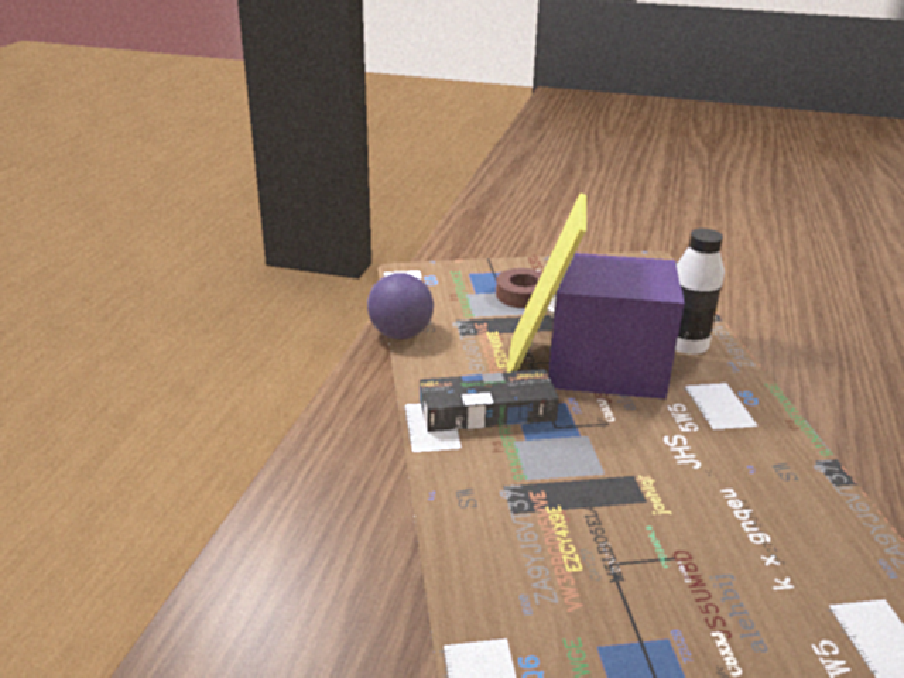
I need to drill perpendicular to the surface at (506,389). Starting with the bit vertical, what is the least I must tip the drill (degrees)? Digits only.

0

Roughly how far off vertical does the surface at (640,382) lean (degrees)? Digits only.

0

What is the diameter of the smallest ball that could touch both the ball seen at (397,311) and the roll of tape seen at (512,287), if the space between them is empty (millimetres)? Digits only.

95

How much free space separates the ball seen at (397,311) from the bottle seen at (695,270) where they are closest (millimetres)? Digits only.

235

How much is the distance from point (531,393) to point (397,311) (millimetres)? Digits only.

163

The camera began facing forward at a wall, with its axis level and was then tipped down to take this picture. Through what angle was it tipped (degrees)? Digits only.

31

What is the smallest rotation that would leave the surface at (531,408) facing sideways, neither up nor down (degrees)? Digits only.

0

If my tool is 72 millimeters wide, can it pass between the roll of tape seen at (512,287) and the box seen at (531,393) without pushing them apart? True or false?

true

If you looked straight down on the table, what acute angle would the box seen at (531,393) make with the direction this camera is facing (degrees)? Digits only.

80

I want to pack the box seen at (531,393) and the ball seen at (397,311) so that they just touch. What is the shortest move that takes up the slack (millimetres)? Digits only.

86

